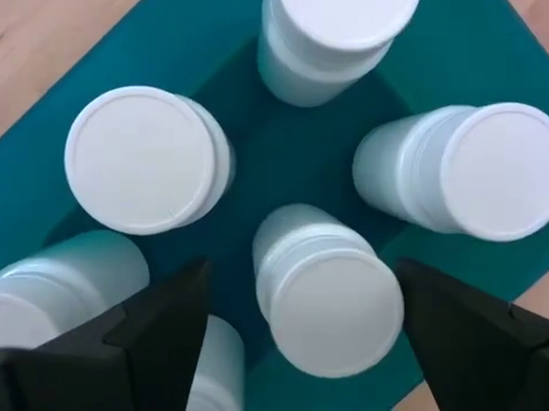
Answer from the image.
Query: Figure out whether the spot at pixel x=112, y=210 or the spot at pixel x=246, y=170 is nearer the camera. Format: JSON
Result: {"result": "spot at pixel x=112, y=210"}
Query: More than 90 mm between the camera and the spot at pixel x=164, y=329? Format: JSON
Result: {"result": false}
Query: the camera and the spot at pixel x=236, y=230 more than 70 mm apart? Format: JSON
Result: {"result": true}
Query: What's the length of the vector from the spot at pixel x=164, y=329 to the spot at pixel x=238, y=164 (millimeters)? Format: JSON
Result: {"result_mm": 97}
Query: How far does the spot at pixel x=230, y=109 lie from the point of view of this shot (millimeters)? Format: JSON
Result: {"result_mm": 155}
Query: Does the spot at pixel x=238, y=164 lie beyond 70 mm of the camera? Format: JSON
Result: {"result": true}
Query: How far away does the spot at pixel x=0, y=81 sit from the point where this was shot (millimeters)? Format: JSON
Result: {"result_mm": 148}
